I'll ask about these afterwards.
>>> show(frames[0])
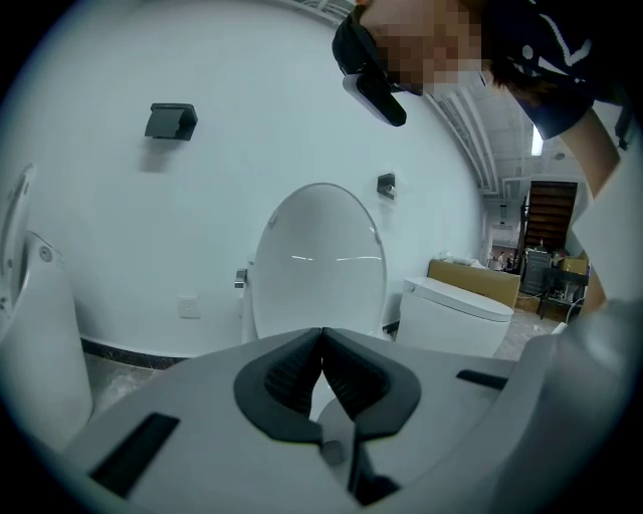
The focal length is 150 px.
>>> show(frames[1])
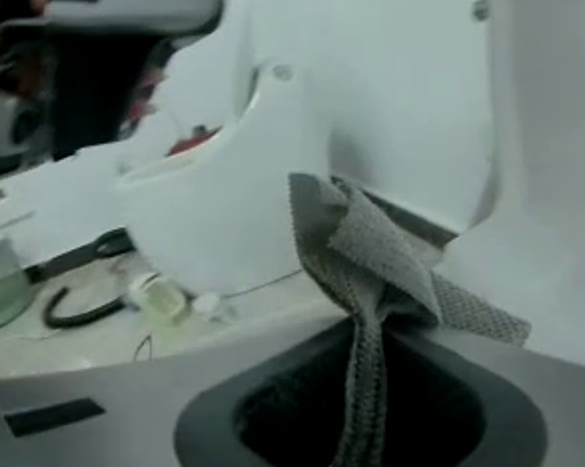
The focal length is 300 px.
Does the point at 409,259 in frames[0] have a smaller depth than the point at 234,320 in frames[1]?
No
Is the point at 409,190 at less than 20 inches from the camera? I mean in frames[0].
No
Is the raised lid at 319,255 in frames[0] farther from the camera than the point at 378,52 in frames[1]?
No
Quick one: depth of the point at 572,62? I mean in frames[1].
3.4 inches
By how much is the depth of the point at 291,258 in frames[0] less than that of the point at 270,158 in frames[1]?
17.8 inches
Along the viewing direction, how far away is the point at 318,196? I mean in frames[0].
14.4 inches
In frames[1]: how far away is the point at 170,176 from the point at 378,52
25.5 inches
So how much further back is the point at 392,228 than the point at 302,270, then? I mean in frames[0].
23.6 inches
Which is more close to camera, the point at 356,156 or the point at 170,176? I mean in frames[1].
The point at 170,176
